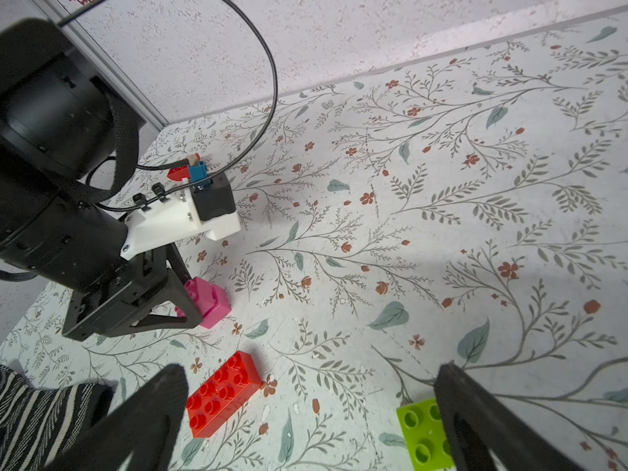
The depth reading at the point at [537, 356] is 175 millimeters.
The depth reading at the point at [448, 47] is 395 millimeters.
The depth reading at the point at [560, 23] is 316 millimeters.
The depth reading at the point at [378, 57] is 442 millimeters.
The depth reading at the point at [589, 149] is 226 millimeters.
